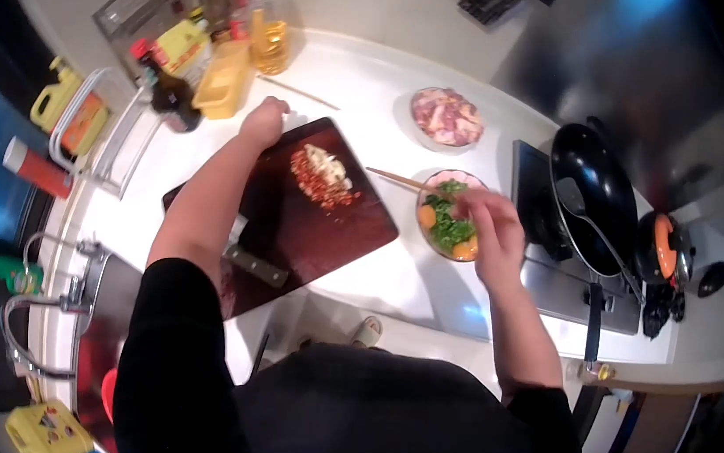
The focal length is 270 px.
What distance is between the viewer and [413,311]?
46.9cm

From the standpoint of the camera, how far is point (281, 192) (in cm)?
47.5

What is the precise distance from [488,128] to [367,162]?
0.338 m

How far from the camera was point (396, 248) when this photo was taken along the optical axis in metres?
0.488

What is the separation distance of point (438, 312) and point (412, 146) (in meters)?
0.343

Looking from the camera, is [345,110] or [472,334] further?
[345,110]

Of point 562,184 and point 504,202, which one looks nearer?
point 504,202

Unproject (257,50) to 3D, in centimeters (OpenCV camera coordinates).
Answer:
(-23.8, -40.9, 50.0)

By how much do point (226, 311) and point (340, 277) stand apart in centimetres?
20.9

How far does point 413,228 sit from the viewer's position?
490 mm

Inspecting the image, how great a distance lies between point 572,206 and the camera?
0.471 metres

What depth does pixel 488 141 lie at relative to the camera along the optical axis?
58.1cm

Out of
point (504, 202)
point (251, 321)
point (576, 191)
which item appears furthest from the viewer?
point (576, 191)

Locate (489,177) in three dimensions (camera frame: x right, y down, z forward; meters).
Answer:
(0.289, -0.109, 0.559)

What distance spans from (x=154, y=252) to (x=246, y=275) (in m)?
0.212

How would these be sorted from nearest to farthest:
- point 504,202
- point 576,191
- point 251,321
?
point 504,202 < point 251,321 < point 576,191

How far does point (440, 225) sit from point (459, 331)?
0.671ft

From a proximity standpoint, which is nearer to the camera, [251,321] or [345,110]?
[251,321]

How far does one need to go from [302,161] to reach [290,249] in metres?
0.161

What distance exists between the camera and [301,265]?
0.443m

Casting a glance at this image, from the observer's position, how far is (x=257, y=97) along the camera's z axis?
1.800 feet

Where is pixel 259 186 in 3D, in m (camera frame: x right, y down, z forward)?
(-0.187, -0.074, 0.471)

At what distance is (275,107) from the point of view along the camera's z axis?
399 millimetres
